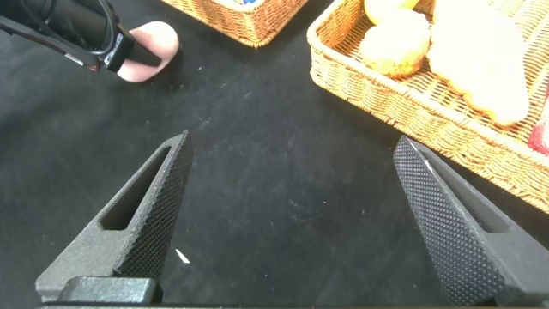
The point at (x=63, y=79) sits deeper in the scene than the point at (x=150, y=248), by 37.0 centimeters.
